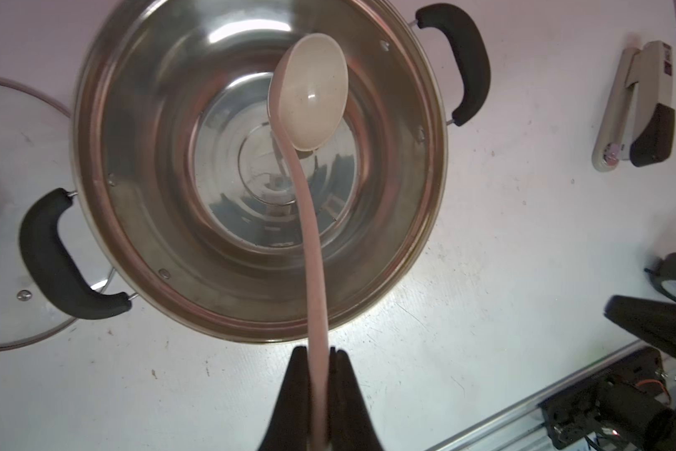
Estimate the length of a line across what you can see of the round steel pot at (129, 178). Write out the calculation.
Actual size ≈ 26.4 cm
Edges: (74, 152), (447, 152)
Size in pixels = 447 - 74 = 373 px
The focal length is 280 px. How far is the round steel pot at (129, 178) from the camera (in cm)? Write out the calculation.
Depth = focal length * actual size / size in pixels = 280 * 26.4 / 373 = 19.8 cm
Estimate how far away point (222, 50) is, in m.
0.244
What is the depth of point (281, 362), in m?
0.336
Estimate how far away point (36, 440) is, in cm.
29.8
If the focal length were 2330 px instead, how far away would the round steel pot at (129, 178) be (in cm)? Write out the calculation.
Depth = focal length * actual size / size in pixels = 2330 * 26.4 / 373 = 164.9 cm
